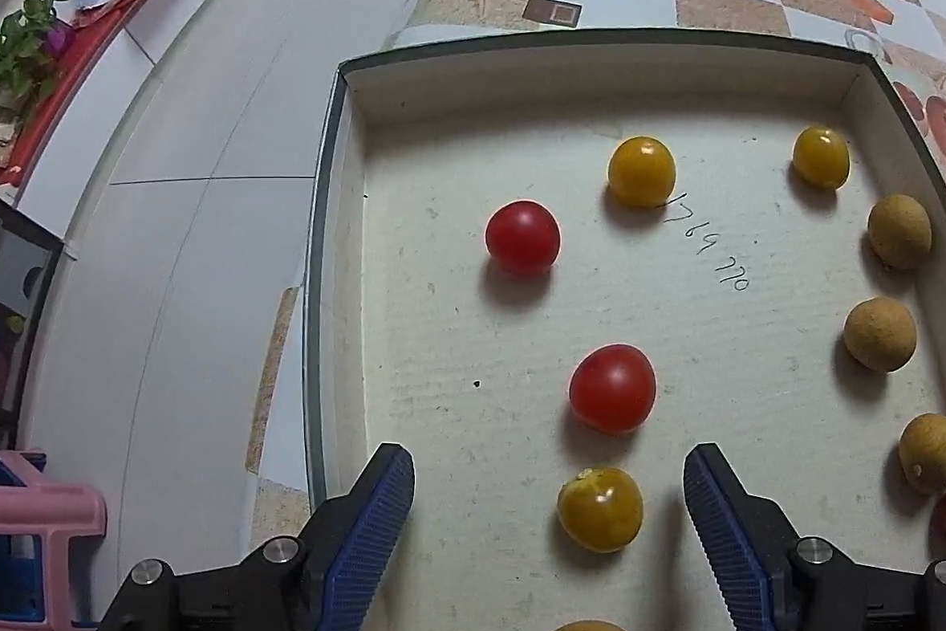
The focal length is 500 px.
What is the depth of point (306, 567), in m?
0.071
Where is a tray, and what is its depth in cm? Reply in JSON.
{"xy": [447, 358], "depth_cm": 14.4}
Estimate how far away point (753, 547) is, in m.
0.077
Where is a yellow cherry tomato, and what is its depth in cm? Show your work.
Position in the image: (643, 170)
Edge pixels: (607, 172), (675, 172)
Size in pixels = 675 - 607 = 68 px
Real size ≈ 2.1 cm
Depth = focal length × real size / size in pixels = 500 × 2.1 / 68 = 15.4 cm
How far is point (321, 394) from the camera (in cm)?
11.3
